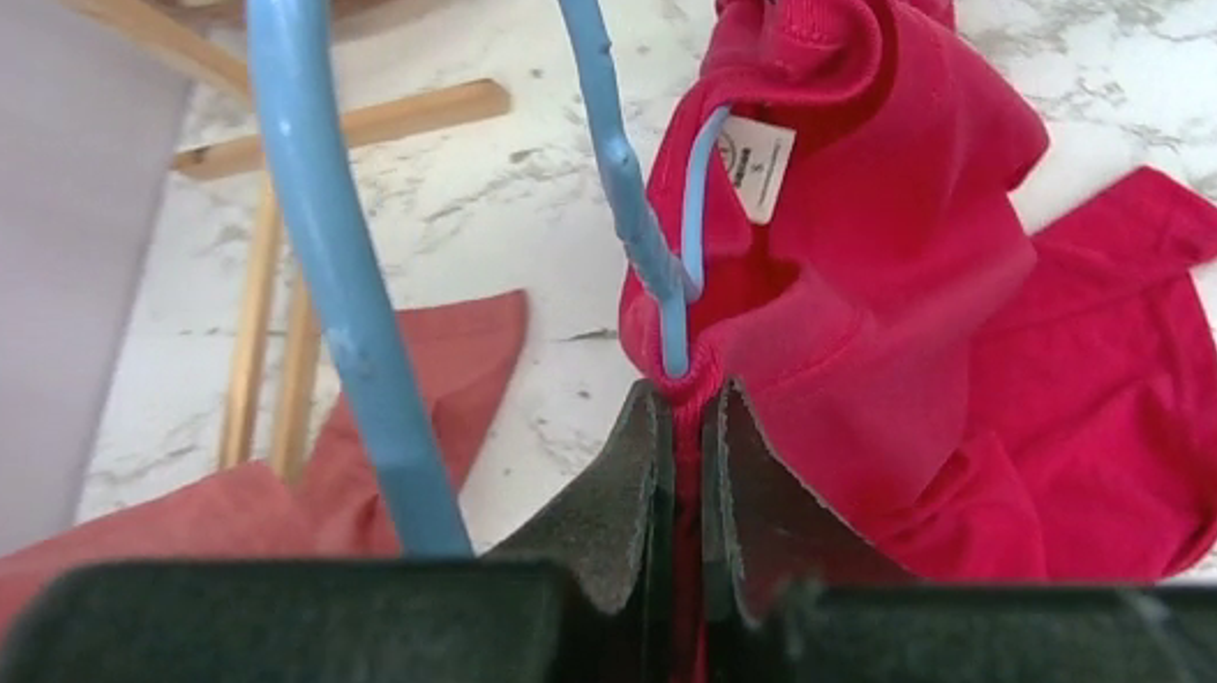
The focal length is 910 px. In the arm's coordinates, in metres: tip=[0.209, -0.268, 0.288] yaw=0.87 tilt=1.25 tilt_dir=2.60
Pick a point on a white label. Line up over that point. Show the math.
White label: at (753, 148)
Spot straight below the gripper: (961, 512)
Offset right in the image ≈ -0.007 m
Offset up in the image ≈ 0.071 m
Image right, in the arm's axes = (cos(yaw), sin(yaw)) = (cos(0.87), sin(0.87)) = (0.645, 0.764)
Image up, in the arm's axes = (-sin(yaw), cos(yaw)) = (-0.764, 0.645)
Move = offset right × image right + offset up × image up = -0.007 × (0.645, 0.764) + 0.071 × (-0.764, 0.645) = (-0.059, 0.040) m
Goal = tip + move = (0.209, -0.268) + (-0.059, 0.040) = (0.150, -0.228) m
Length of the move = √((-0.059)² + 0.040²) = 0.071 m
Already lined up (within 0.02 m)? 0.071 ≥ 0.02, so no
